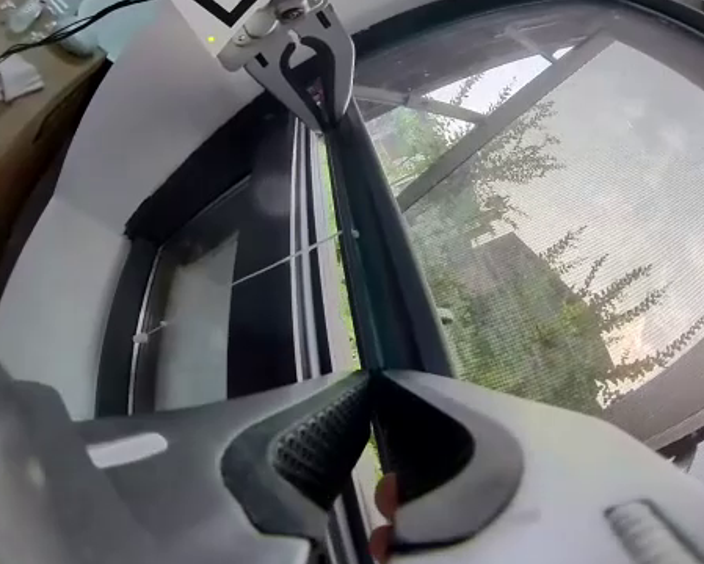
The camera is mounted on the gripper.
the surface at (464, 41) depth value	26.8 centimeters
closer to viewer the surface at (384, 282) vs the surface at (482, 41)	the surface at (384, 282)
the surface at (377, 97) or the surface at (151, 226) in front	the surface at (377, 97)
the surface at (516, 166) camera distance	38.6 centimeters
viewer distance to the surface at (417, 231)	56.3 centimeters
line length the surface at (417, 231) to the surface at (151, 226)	74.3 centimeters
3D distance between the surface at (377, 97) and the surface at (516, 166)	31.3 centimeters
